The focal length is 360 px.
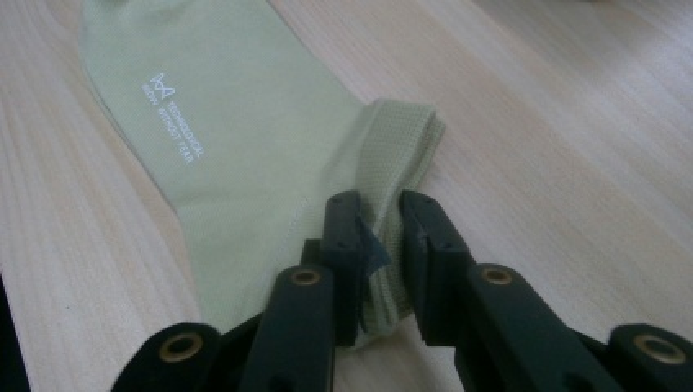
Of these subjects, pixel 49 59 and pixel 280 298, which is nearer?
pixel 280 298

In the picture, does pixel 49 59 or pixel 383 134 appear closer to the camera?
pixel 383 134

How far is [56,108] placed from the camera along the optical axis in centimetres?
14.7

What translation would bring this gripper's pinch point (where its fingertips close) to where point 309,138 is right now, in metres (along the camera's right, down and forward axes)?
(-0.022, -0.031, 0.022)

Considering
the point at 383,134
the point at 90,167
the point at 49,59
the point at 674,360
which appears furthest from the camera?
the point at 49,59

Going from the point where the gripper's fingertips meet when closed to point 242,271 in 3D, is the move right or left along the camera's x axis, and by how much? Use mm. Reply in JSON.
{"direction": "left", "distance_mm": 43}

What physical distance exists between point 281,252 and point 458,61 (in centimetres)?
10.4

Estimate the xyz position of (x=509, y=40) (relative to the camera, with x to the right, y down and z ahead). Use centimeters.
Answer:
(6.9, -6.6, 14.8)

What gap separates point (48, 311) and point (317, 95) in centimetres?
11.9

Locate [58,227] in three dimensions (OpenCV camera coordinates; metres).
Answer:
(-0.103, 0.011, 0.126)

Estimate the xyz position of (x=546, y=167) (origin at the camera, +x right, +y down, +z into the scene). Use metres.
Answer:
(0.072, -0.011, 0.126)

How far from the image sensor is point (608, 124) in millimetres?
131

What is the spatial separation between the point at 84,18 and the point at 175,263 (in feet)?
0.436

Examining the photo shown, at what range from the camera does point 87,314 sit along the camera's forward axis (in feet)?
0.375

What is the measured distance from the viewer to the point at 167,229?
124mm

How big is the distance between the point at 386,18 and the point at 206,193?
0.106m

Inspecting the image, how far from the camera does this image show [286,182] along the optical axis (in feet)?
0.419

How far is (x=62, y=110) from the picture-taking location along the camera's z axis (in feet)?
0.480

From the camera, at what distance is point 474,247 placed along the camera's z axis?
0.117 meters

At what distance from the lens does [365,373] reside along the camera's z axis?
103 mm

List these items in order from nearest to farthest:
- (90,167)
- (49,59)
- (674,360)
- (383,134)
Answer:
1. (674,360)
2. (383,134)
3. (90,167)
4. (49,59)

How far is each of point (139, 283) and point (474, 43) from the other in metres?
0.157

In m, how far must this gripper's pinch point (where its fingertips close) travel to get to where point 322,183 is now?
0.020

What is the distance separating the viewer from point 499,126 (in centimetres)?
13.3

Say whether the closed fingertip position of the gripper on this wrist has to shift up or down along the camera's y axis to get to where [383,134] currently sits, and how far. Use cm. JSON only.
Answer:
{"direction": "up", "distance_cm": 2.8}

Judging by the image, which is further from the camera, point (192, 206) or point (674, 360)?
point (192, 206)

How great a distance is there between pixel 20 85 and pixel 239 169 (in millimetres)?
110
